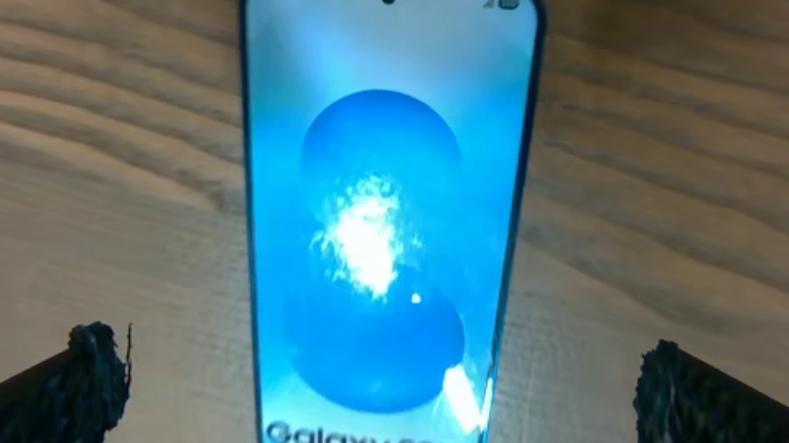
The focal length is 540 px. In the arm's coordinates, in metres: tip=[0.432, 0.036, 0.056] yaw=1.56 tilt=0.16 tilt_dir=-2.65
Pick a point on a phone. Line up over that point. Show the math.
Phone: at (389, 58)
Going straight down, the gripper lands at: (393, 250)
Gap right in the picture ≈ -0.002 m
Gap up in the picture ≈ 0.052 m
Picture right, in the arm's axes = (cos(yaw), sin(yaw)) = (cos(1.56), sin(1.56)) = (0.011, 1.000)
Picture up, in the arm's axes = (-sin(yaw), cos(yaw)) = (-1.000, 0.011)
Move = gap right × picture right + gap up × picture up = -0.002 × (0.011, 1.000) + 0.052 × (-1.000, 0.011) = (-0.052, -0.001) m
Target = tip + move = (0.432, 0.036) + (-0.052, -0.001) = (0.380, 0.035) m
Length of the move = √((-0.052)² + (-0.001)²) = 0.052 m
Lined up before the move (within 0.02 m)? 0.052 ≥ 0.02, so no
